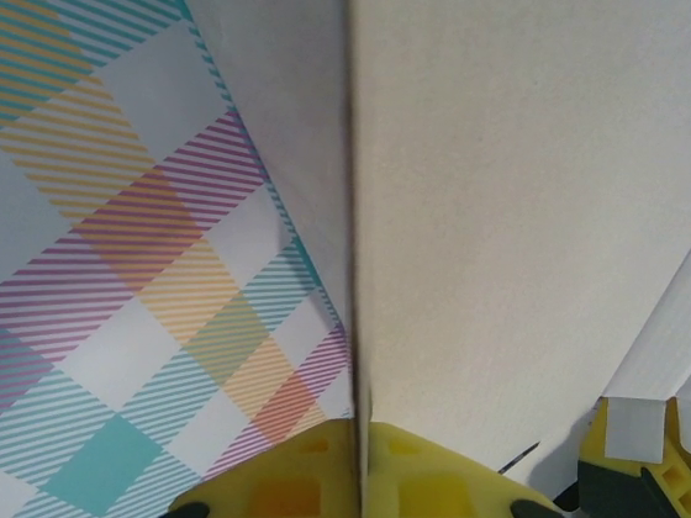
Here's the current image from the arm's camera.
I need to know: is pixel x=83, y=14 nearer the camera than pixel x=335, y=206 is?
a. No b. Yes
b.
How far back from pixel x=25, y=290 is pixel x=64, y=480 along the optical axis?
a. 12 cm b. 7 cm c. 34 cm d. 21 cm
b.
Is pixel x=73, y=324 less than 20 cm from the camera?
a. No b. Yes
a.
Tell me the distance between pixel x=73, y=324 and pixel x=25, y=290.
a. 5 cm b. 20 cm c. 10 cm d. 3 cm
a.
